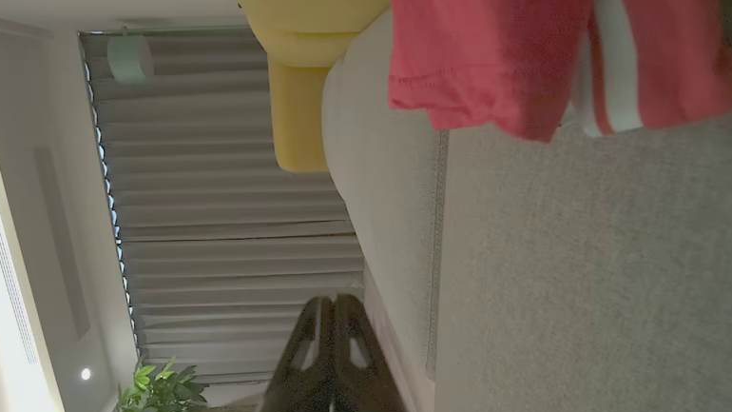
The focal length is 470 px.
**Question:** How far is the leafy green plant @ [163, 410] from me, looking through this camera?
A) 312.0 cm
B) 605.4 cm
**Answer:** A

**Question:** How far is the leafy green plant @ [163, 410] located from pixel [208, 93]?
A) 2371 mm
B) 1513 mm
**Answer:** A

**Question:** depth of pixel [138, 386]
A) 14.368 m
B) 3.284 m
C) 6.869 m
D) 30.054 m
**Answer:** B

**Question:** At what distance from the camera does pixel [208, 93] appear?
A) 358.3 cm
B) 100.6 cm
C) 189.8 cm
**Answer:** A

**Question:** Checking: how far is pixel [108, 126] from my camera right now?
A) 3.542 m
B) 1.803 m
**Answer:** A

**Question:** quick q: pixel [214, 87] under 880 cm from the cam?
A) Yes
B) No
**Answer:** A

